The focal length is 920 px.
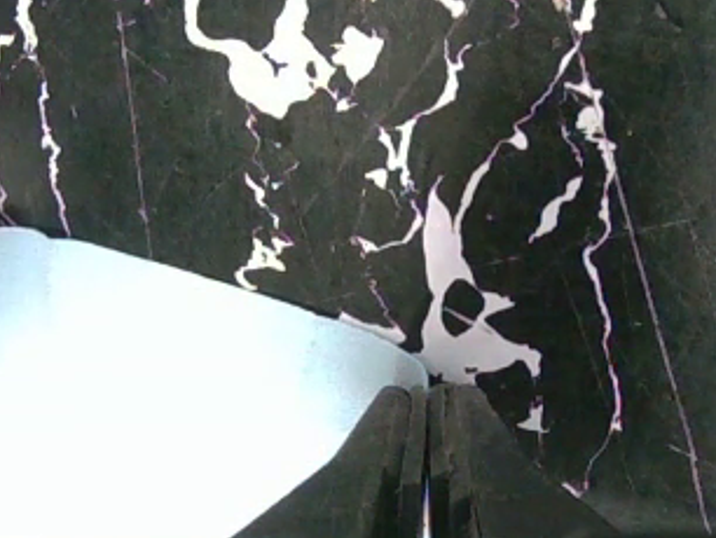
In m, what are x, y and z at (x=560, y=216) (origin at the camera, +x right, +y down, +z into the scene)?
(0.029, -0.008, 0.131)

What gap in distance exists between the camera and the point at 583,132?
12.5cm

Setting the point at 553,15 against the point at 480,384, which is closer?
the point at 553,15

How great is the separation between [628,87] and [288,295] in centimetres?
6.5

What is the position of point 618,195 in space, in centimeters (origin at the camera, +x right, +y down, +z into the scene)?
(3.7, -1.0, 12.7)

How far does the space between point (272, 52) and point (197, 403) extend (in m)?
0.067

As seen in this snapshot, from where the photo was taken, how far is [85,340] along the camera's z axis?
0.567ft

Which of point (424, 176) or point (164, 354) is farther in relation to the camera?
point (164, 354)

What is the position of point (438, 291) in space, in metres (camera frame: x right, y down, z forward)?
(0.013, 0.003, 0.144)

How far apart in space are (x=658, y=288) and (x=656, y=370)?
0.046 ft

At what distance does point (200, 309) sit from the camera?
0.528 ft

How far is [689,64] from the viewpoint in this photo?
0.380 ft

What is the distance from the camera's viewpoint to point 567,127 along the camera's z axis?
0.411ft

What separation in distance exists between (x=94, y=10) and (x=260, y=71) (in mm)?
28

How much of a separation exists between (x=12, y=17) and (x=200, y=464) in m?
0.084

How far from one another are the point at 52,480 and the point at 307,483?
10.8cm

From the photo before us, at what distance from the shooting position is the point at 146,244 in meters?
0.160

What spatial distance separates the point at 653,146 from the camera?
12.2cm

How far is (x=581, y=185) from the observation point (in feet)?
0.420

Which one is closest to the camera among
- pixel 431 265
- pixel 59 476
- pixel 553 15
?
pixel 553 15

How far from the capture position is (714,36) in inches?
4.46

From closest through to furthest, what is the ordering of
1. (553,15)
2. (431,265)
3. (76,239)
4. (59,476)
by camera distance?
(553,15) → (431,265) → (76,239) → (59,476)

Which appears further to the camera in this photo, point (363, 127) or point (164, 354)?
point (164, 354)
